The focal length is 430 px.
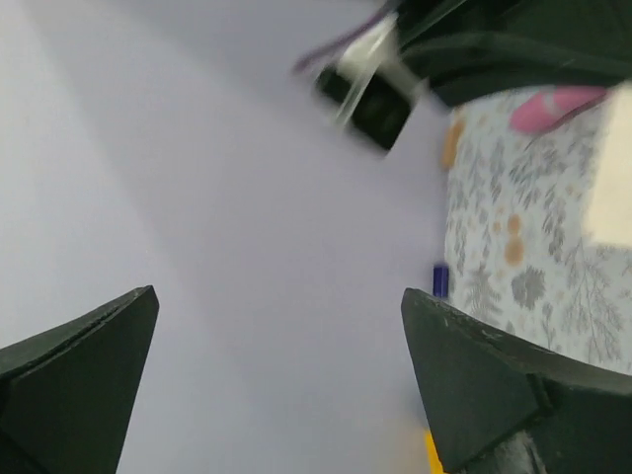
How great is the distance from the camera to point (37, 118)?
2.076 ft

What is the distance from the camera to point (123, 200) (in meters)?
0.66

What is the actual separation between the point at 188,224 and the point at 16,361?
2.077ft

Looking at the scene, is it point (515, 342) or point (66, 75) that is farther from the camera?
point (66, 75)

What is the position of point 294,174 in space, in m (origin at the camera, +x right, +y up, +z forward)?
(-0.039, 0.112, 0.759)

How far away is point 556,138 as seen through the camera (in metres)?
0.58

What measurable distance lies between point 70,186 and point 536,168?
0.69 m

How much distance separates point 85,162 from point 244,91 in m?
0.29

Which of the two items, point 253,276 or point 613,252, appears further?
point 253,276

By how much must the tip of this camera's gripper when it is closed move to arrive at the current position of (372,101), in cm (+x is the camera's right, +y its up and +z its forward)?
(4.7, 10.1, 10.8)

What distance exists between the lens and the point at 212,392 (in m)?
0.67

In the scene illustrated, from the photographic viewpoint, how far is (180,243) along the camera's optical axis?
679mm

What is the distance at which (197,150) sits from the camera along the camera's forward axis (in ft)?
2.33

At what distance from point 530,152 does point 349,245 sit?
31.6 centimetres

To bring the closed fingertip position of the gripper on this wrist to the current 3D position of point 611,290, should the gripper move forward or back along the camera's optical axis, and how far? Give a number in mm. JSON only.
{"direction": "forward", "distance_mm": 331}

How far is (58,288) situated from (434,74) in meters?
0.62

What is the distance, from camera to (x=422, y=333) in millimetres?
131

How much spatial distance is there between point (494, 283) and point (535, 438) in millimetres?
628

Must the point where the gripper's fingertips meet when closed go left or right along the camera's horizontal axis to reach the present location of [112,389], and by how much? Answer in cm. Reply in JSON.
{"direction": "left", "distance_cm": 3.9}

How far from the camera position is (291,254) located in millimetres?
738

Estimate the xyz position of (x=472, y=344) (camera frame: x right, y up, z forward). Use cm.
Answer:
(3.4, -2.4, 9.7)

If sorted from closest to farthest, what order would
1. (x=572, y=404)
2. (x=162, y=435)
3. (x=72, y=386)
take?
(x=572, y=404), (x=72, y=386), (x=162, y=435)

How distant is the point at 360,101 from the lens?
0.25 metres

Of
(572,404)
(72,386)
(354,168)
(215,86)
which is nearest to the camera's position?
(572,404)

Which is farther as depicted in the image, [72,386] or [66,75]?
[66,75]

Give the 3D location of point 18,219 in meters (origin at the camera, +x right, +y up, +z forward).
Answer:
(-0.452, 0.026, 0.606)

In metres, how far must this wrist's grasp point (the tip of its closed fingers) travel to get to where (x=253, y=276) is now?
0.57
